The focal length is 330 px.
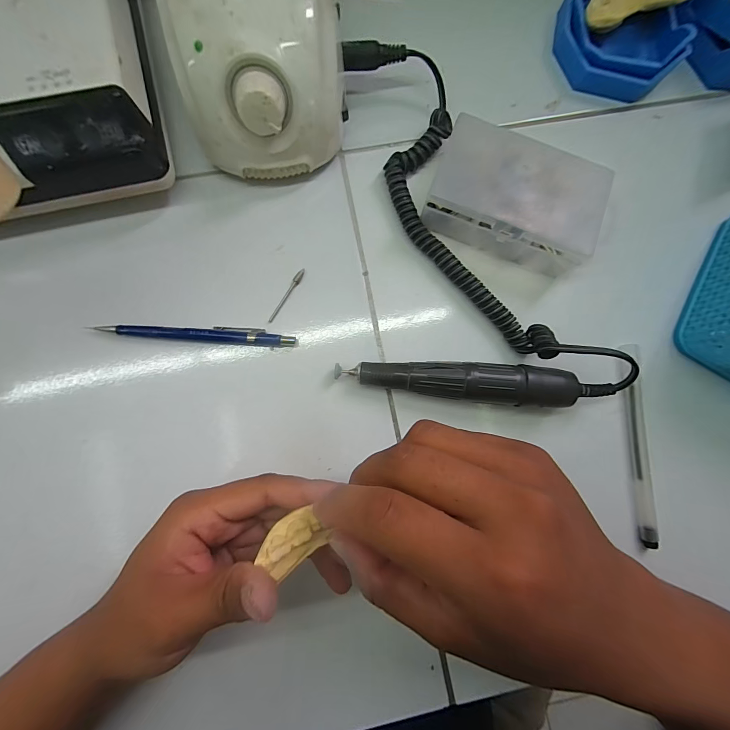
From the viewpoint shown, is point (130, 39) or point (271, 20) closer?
point (271, 20)

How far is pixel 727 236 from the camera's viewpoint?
0.244 m

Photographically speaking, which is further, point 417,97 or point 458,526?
point 417,97

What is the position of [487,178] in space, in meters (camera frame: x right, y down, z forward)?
(0.085, -0.129, 0.227)

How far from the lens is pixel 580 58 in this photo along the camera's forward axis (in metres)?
0.248

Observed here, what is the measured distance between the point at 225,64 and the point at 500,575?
0.272 metres

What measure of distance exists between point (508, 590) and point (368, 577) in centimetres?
6.3

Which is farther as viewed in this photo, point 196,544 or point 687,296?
point 687,296

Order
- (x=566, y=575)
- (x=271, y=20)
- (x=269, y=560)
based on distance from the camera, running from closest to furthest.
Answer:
(x=566, y=575) < (x=269, y=560) < (x=271, y=20)

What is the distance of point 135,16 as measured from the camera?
21.6 cm

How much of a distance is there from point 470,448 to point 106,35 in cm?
28.9

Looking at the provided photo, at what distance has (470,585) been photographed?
0.100m

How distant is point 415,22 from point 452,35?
0.102ft

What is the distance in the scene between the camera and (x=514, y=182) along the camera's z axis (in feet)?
0.732

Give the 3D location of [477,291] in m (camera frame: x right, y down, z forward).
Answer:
(0.081, -0.053, 0.235)

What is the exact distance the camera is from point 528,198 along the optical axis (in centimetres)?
22.0

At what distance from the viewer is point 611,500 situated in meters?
0.237

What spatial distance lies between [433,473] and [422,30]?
1.122 ft

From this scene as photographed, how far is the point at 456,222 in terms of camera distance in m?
0.237

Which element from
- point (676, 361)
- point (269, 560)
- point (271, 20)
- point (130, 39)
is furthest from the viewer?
point (676, 361)

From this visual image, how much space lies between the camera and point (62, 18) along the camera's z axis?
0.591 feet

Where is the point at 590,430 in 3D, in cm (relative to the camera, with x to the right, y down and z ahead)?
(16.7, 4.9, 24.2)

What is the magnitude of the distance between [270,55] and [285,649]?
402 millimetres
